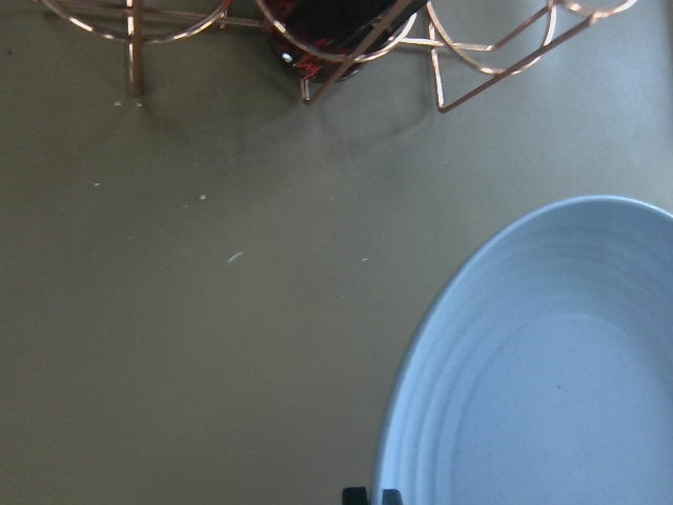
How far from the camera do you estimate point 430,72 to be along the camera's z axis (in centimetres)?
31.3

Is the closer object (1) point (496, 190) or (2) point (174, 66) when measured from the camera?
(2) point (174, 66)

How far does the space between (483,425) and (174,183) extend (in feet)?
0.61

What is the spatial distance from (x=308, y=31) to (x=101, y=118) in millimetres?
109

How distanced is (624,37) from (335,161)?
0.28 meters

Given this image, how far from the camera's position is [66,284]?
0.23m

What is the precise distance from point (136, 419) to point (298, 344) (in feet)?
0.28

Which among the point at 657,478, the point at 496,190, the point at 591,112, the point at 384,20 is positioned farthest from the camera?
the point at 591,112

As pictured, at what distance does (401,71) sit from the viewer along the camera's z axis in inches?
11.98

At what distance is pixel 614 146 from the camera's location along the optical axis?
1.217 feet

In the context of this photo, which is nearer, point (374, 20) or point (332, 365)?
point (374, 20)

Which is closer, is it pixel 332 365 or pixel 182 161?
pixel 182 161

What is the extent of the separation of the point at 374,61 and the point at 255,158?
9.9 cm

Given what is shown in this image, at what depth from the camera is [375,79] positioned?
0.30 metres

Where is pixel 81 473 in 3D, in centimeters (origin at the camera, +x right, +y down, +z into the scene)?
(-11.8, 10.1, 22.4)

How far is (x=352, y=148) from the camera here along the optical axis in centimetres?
28.8

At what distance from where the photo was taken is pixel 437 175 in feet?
1.01

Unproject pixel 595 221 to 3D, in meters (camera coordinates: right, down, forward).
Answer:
(0.112, -0.015, 0.211)

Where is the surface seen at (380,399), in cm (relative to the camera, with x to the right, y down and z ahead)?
(2.5, 8.3, 28.3)

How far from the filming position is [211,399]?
9.74 inches

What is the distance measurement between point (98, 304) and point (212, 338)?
0.06m

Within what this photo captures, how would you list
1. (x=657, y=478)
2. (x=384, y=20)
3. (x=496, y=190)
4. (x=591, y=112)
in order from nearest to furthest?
1. (x=384, y=20)
2. (x=657, y=478)
3. (x=496, y=190)
4. (x=591, y=112)

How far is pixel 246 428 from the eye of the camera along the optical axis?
0.828ft
